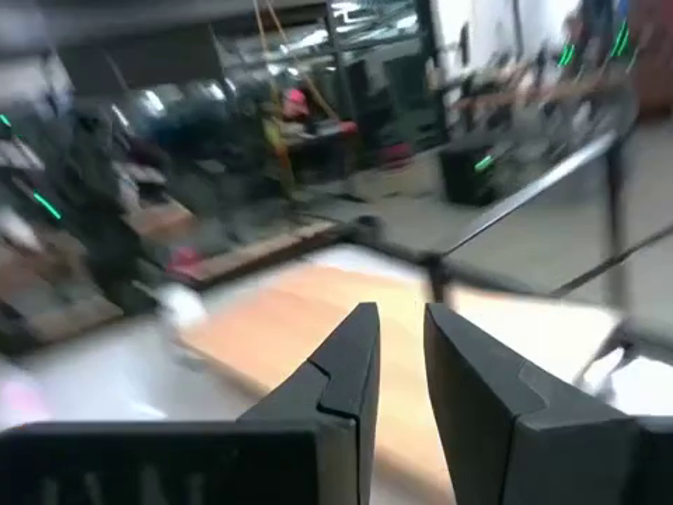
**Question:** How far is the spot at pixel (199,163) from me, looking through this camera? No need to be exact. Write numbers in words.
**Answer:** fourteen feet

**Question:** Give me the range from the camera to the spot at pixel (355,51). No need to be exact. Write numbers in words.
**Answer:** fifteen feet

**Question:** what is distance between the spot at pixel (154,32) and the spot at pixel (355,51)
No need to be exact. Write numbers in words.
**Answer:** six feet

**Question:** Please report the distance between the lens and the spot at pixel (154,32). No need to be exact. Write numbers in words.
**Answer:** thirteen feet

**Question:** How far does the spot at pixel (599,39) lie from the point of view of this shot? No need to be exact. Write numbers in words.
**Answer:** eleven feet

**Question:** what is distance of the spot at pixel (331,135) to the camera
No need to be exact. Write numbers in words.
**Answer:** fifteen feet

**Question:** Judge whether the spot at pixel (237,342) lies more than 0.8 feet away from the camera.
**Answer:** yes

